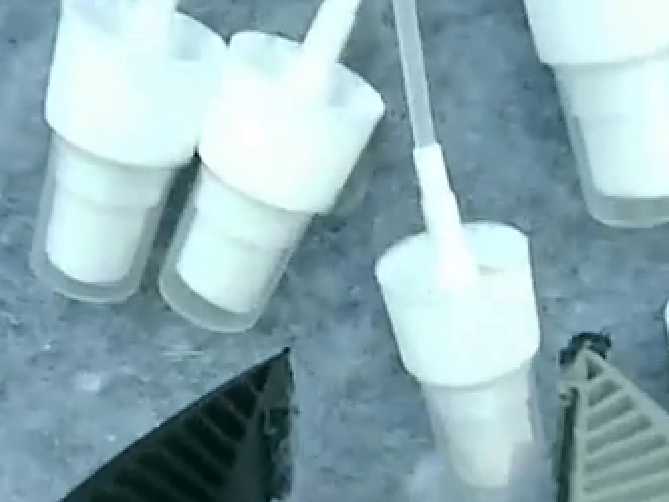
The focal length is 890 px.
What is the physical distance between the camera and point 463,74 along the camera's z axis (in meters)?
0.134

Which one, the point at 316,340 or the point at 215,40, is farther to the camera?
the point at 316,340

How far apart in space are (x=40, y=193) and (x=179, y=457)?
0.187 feet

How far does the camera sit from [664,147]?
12.2 centimetres

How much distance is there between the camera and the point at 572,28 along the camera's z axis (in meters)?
0.115

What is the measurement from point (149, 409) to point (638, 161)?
0.093m

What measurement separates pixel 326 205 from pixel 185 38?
3.1 centimetres

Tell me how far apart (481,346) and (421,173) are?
26mm

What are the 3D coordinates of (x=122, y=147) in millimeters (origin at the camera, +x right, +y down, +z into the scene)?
(-29, -14, 122)

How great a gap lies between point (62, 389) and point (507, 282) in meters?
0.083

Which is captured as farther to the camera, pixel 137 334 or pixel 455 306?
pixel 137 334

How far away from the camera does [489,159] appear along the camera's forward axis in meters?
0.139

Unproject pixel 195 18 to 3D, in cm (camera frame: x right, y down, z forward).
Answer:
(-2.0, -3.4, 13.1)

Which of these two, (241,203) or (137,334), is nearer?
(241,203)

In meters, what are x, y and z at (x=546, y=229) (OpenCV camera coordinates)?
(0.034, -0.003, 0.143)

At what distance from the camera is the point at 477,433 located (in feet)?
0.451

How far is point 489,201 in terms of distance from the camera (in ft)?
0.465

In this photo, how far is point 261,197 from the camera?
122 mm

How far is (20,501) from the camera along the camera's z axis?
0.170 metres

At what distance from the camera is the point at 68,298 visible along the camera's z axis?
0.498ft

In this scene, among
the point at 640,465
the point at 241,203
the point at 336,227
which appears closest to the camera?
the point at 640,465

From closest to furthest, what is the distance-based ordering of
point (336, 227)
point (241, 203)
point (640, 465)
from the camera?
point (640, 465)
point (241, 203)
point (336, 227)
